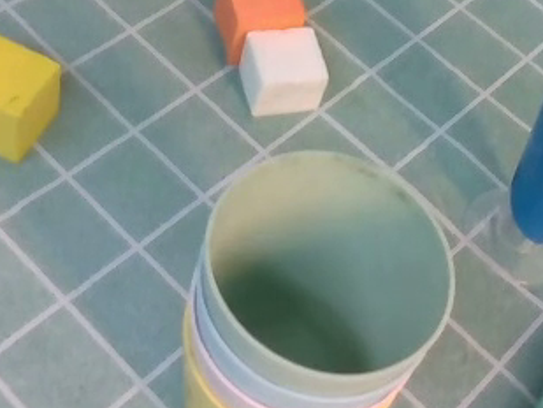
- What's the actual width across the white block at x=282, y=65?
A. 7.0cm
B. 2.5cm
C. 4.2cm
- C.
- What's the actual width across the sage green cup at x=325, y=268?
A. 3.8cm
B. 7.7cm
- B.
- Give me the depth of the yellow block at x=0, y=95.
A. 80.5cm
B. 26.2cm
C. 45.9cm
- C.
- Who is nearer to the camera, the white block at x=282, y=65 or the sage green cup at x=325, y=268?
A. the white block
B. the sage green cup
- B.
